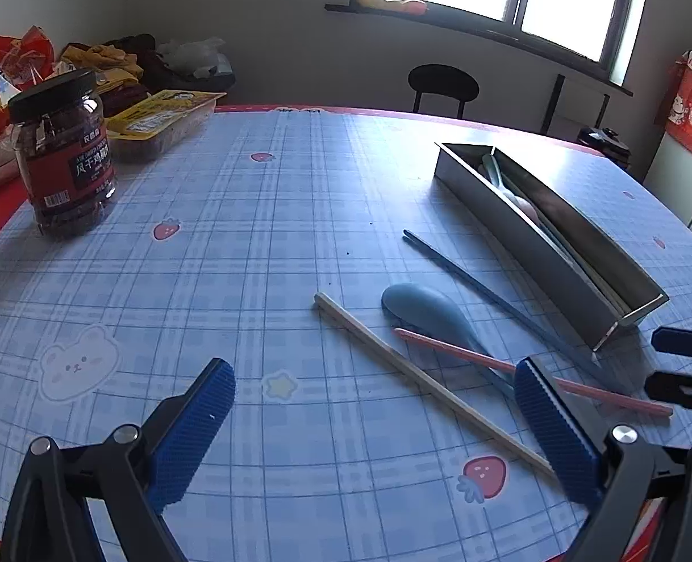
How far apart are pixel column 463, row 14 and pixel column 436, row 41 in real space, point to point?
About 23.0 cm.
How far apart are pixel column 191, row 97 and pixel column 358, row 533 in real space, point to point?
About 54.3 cm.
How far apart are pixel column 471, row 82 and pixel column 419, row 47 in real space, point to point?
About 25.9 cm.
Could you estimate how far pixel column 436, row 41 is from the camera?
About 105.0 cm.
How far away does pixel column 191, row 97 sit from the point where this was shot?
About 43.2 cm.
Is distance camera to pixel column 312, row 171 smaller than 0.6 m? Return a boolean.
True
